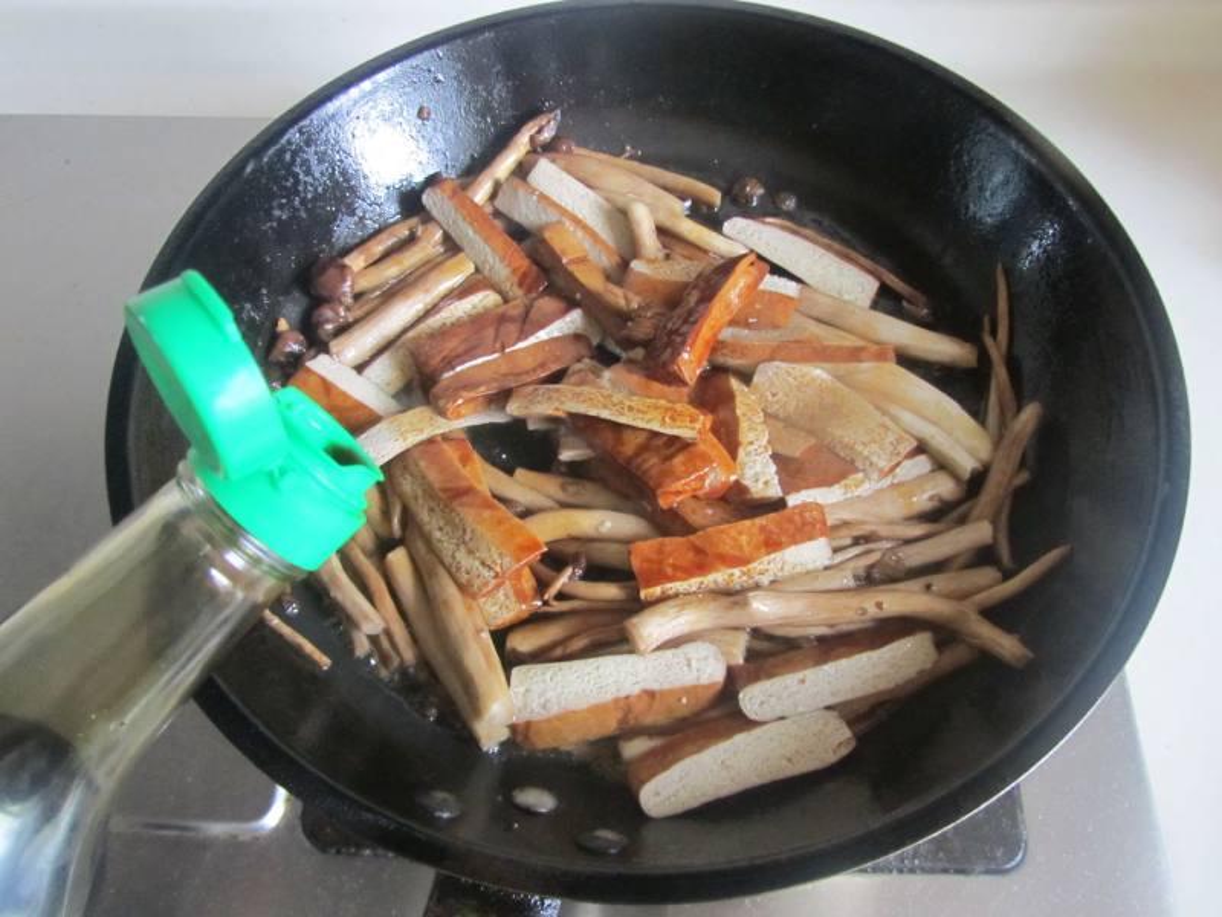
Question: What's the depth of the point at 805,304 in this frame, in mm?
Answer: Roughly 473 mm

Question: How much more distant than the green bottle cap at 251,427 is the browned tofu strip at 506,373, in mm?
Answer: Roughly 162 mm

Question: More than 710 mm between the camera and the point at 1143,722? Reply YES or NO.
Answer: NO

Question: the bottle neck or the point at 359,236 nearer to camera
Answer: The bottle neck

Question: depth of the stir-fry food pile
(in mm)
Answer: Roughly 411 mm

